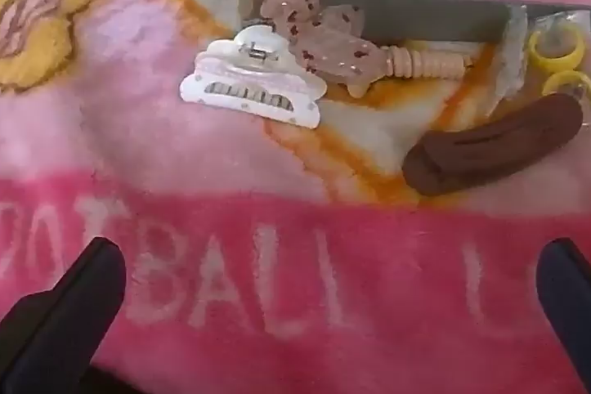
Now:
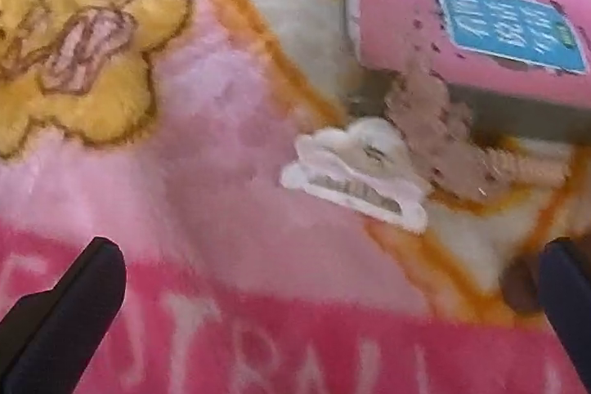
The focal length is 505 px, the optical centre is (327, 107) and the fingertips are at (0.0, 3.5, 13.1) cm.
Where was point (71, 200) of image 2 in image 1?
[9, 142]
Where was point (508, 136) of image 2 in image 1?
[410, 40]
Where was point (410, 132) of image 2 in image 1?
[304, 40]
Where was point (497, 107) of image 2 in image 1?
[388, 8]
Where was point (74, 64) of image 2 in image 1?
[10, 33]
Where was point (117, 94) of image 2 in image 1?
[43, 46]
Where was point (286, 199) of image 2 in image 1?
[189, 111]
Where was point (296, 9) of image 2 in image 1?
out of view
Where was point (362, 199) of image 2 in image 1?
[257, 101]
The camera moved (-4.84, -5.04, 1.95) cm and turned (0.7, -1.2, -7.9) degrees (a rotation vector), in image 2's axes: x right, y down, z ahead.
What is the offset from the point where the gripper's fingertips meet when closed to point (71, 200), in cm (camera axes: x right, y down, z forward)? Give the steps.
Match in image 1: (9, 142)
Lens distortion: too large to triangulate
Depth by eye ~ 22.8 cm
Right of the camera ~ -12.9 cm
Down from the camera ~ 4.7 cm
Offset = (right, down, depth) - fingertips = (-12.9, 4.7, 22.8) - (0.0, 3.5, 13.1) = (-12.9, 1.2, 9.7) cm
Between the fingers? no
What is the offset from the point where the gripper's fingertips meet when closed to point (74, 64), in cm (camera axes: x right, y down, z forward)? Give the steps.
Match in image 1: (10, 33)
Lens distortion: too large to triangulate
Depth by eye ~ 28.4 cm
Right of the camera ~ -15.7 cm
Down from the camera ~ -2.7 cm
Offset = (right, down, depth) - fingertips = (-15.7, -2.7, 28.4) - (0.0, 3.5, 13.1) = (-15.7, -6.2, 15.3) cm
Between the fingers? no
